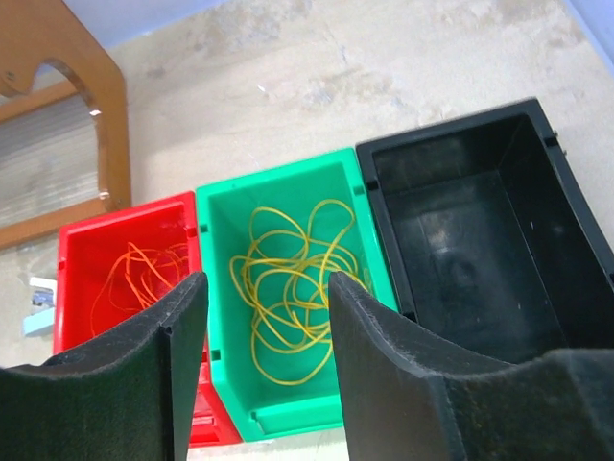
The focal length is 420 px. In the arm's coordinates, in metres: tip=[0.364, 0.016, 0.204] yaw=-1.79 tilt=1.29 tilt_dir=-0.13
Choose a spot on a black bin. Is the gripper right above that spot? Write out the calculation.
Black bin: at (510, 282)
Where the gripper would land: (338, 347)
Offset right in the image ~ 0.130 m
Offset up in the image ~ 0.042 m
Image right, in the arm's axes = (cos(yaw), sin(yaw)) = (cos(-1.79), sin(-1.79)) = (-0.217, -0.976)
Image up, in the arm's axes = (-sin(yaw), cos(yaw)) = (0.976, -0.217)
Move = offset right * image right + offset up * image up = 0.130 * (-0.217, -0.976) + 0.042 * (0.976, -0.217) = (0.013, -0.136) m
New position = tip + move = (0.364, 0.016) + (0.013, -0.136) = (0.377, -0.120) m
Distance to move = sqrt(0.013**2 + (-0.136)**2) = 0.137 m
Lined up (within 0.02 m)? 0.137 >= 0.02, so no
